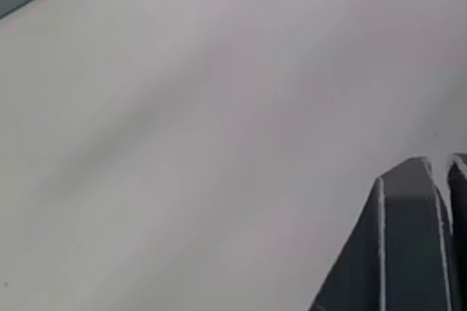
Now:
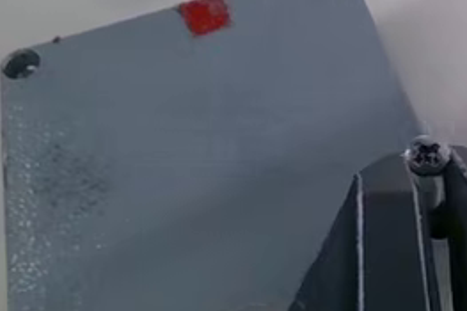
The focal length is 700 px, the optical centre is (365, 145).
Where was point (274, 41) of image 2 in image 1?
out of view
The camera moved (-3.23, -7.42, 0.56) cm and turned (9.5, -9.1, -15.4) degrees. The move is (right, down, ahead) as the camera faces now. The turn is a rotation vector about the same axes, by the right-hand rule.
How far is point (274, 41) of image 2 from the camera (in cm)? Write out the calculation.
In image 1: out of view, so can't triangulate
Estimated depth ≈ 14.2 cm
